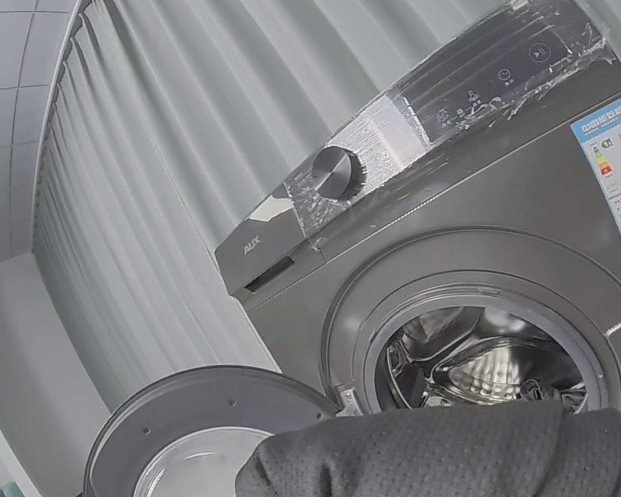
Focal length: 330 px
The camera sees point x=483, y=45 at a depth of 26 centimetres.
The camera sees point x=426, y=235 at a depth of 35 centimetres.
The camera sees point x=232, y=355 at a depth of 146 centimetres.
